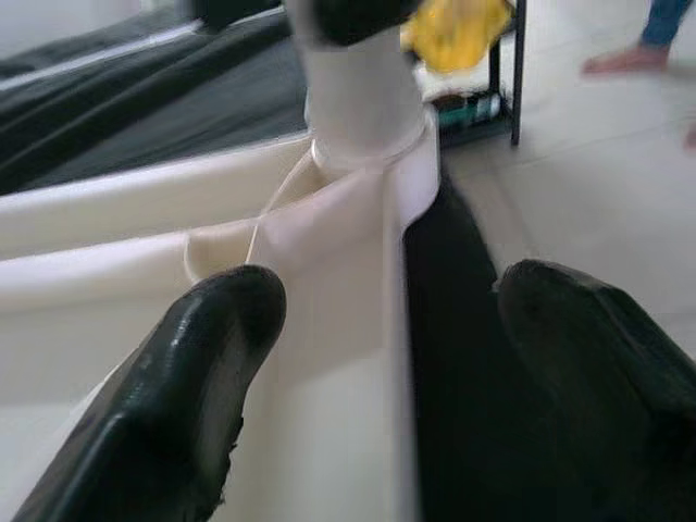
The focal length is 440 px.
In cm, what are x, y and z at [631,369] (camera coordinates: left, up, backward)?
(-3.9, -1.6, -6.1)

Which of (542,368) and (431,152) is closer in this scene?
(542,368)

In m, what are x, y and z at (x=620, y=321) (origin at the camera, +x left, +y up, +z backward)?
(-0.041, -0.010, -0.067)

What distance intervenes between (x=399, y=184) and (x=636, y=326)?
0.567 ft

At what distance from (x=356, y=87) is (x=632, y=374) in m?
0.176

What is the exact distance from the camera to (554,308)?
8.0 centimetres

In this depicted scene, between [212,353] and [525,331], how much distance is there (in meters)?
0.064

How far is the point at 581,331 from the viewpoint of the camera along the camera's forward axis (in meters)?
0.072

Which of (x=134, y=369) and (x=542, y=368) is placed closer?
(x=134, y=369)

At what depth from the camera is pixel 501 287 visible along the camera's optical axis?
0.103 m

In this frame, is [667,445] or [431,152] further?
[431,152]

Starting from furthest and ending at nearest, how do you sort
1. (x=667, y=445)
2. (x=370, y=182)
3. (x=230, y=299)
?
(x=370, y=182) → (x=230, y=299) → (x=667, y=445)

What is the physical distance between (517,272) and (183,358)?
0.070 meters

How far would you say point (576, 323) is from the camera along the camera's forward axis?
73mm

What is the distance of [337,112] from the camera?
21.3 cm

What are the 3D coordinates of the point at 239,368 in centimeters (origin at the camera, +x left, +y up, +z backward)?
(2.0, -2.0, -7.8)

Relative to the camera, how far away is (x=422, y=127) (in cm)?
23.0

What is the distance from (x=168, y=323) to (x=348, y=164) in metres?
0.169

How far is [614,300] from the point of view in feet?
0.232

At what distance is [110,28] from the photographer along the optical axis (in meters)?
0.899

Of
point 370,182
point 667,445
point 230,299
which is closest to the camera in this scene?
point 667,445

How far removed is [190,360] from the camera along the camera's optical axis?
0.062 meters
